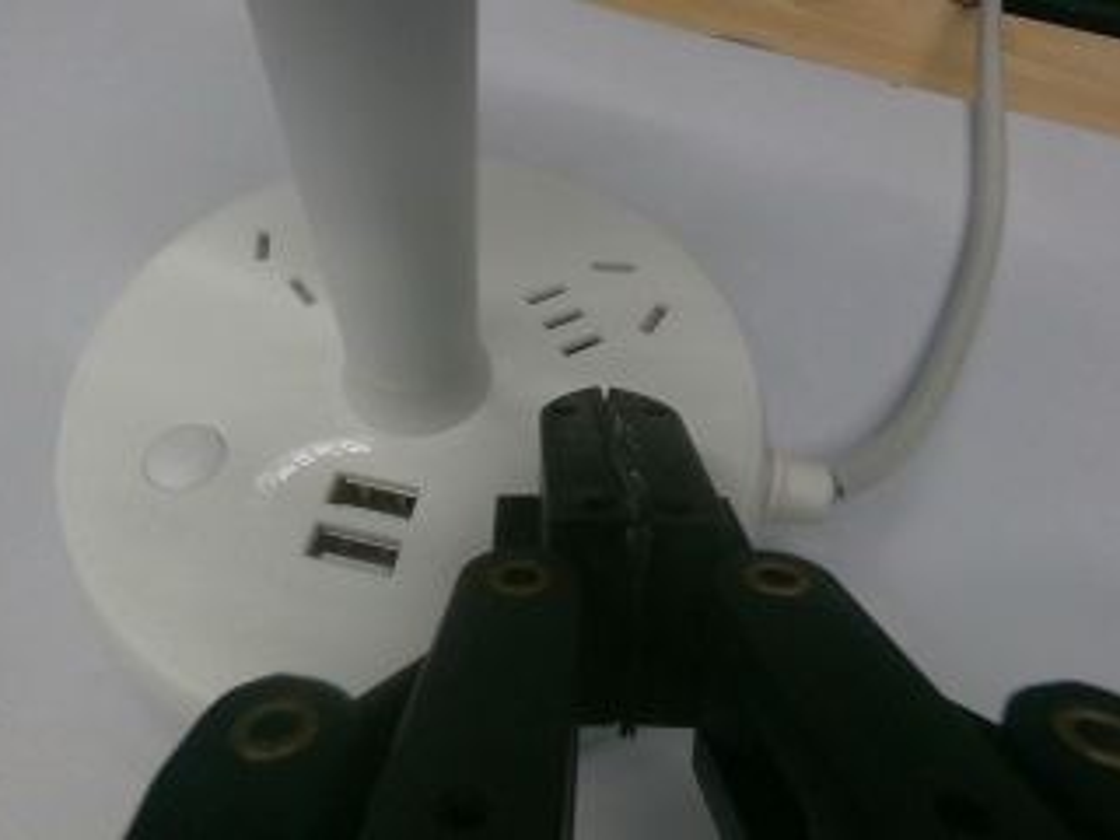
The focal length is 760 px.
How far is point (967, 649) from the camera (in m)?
0.137
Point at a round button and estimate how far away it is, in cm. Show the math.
Position in the image: (187, 449)
Edge pixels: (148, 456), (222, 456)
Size in the image = 222 - 148 = 74 px
True size ≈ 1.1 cm
Depth = focal length * true size / size in the image = 760 * 1.1 / 74 = 11.3 cm
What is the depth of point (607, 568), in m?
0.078
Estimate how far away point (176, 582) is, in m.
0.108
